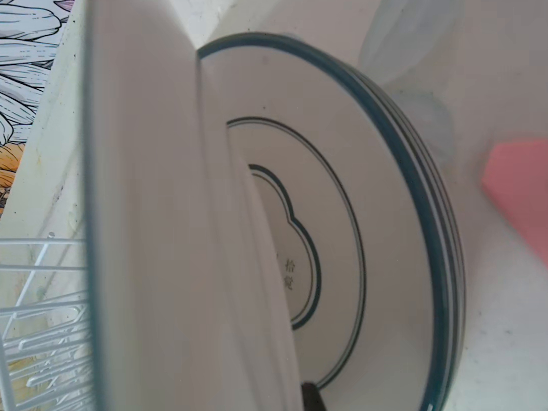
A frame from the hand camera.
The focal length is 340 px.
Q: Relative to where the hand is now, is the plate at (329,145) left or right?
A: Right.
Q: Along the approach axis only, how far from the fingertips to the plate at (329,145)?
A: About 6.4 centimeters.
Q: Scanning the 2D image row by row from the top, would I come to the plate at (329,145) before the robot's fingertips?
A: Yes.
